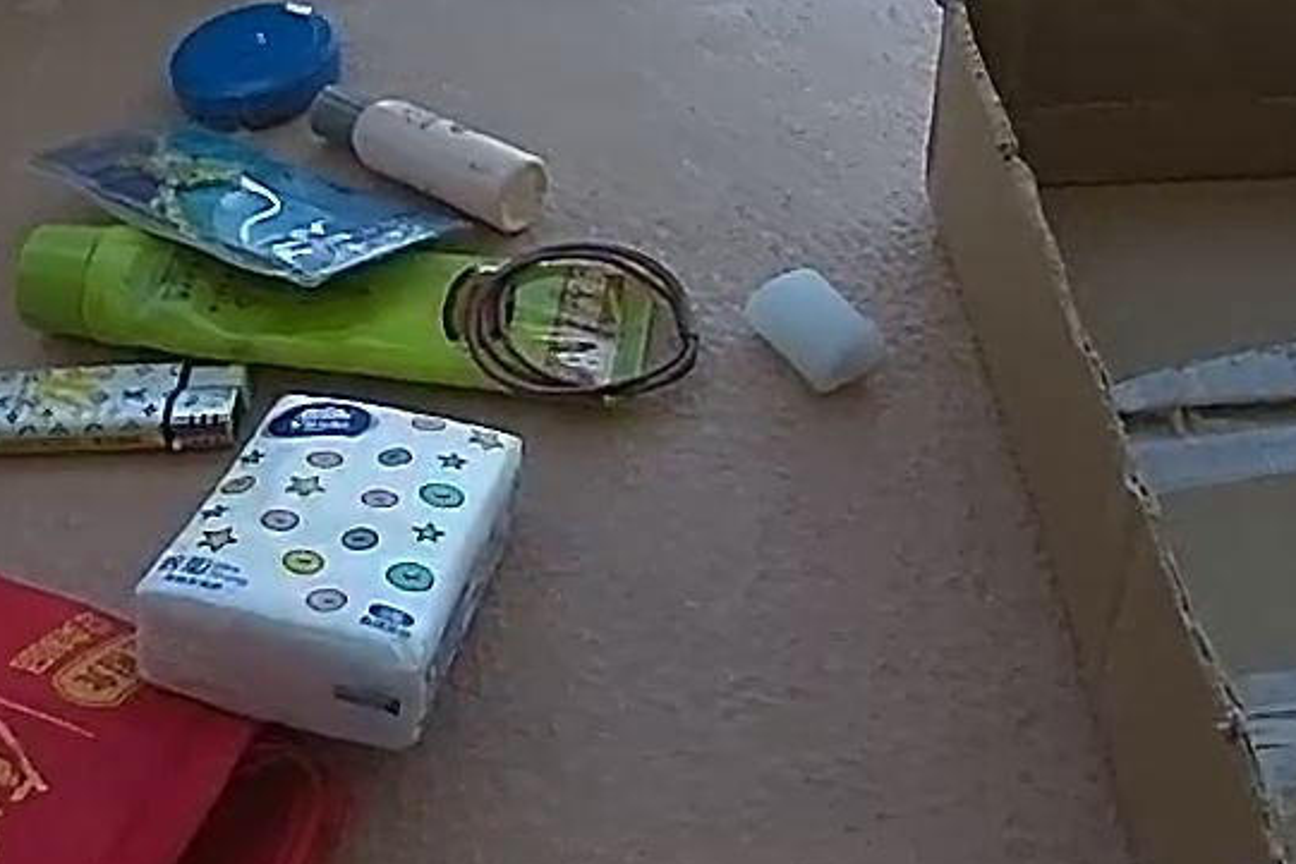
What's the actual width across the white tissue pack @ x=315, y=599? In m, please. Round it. That'd be about 0.05 m.
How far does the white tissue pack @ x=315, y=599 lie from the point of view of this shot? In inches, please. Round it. Around 10 in.
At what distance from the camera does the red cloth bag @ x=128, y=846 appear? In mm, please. Maybe 236 mm.
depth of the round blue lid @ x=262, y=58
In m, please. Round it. Roughly 0.42 m from the viewpoint.
